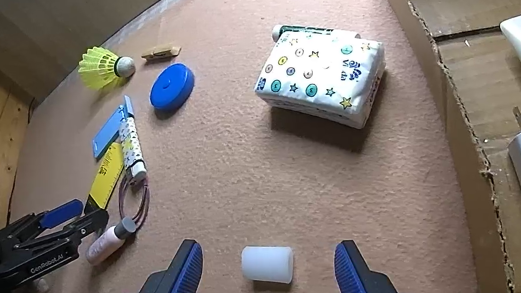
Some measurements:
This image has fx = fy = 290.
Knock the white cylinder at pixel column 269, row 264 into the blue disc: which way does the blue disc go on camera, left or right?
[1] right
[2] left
[2] left
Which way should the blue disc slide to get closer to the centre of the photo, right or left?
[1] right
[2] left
[1] right
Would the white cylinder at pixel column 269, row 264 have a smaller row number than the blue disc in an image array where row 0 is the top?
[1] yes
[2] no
[2] no
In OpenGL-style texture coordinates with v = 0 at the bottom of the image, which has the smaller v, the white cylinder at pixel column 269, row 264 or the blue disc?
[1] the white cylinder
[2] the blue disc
[1] the white cylinder
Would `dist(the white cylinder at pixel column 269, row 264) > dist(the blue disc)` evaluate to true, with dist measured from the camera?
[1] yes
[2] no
[2] no
